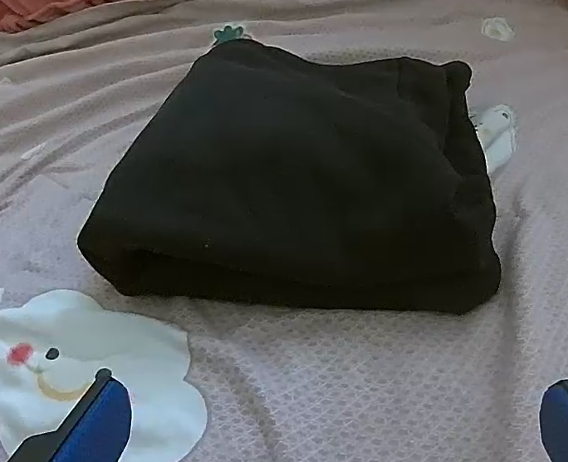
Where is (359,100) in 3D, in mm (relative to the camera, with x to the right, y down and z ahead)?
(42, -75, 283)

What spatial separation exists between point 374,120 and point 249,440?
16.9cm

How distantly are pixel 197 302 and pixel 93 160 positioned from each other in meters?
0.21

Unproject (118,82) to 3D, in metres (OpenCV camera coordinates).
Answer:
(-0.175, -0.154, 0.498)

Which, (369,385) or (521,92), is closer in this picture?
(369,385)

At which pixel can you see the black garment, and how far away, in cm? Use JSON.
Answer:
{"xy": [307, 180], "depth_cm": 23.4}

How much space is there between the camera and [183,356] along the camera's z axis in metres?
0.21

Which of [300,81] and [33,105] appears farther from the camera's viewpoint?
[33,105]

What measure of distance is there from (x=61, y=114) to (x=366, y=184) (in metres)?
0.36

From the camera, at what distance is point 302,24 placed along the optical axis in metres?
0.54

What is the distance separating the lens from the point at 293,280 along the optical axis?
22.5 cm

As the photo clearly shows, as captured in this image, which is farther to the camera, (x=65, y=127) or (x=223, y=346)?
(x=65, y=127)

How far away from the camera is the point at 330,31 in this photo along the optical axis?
516mm

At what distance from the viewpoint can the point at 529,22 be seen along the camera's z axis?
1.552 feet

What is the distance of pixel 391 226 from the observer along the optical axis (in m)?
0.22

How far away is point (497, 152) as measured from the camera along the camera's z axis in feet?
1.05

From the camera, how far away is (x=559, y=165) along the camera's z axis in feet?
0.97

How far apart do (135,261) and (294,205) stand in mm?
81
